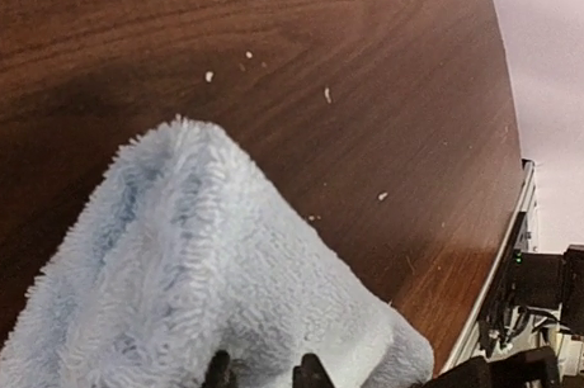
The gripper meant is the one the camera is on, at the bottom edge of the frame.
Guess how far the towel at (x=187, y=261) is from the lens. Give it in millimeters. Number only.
80
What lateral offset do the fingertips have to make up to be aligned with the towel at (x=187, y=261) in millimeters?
15 left
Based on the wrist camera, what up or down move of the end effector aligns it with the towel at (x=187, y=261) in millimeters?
34 up
